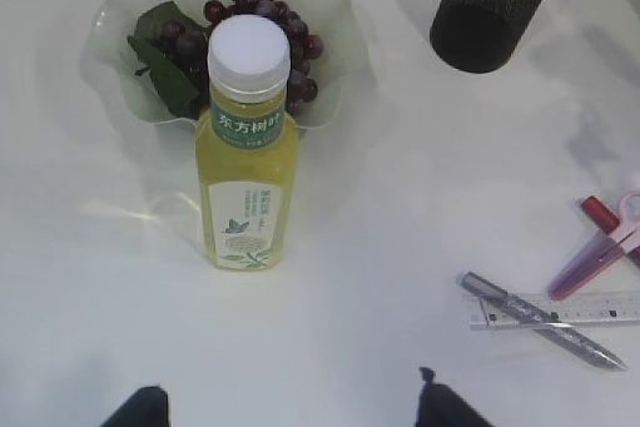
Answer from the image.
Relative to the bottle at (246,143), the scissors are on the right in the image.
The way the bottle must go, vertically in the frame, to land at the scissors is down.
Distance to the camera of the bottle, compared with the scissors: closer.
